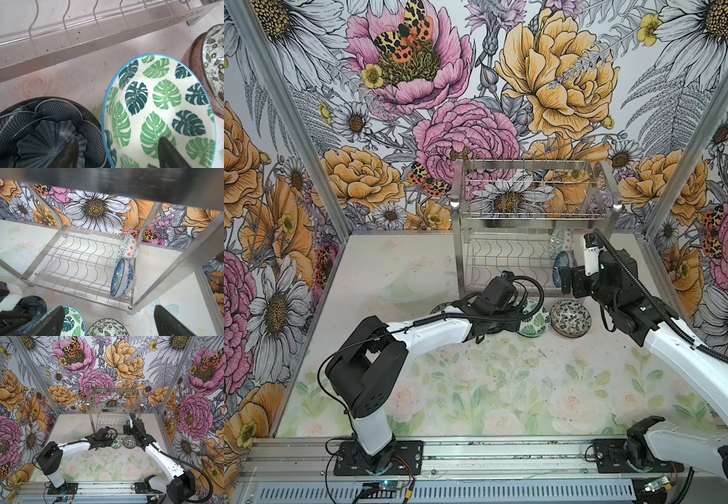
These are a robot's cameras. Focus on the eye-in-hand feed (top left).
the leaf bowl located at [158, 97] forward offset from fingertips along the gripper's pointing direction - 79 mm.
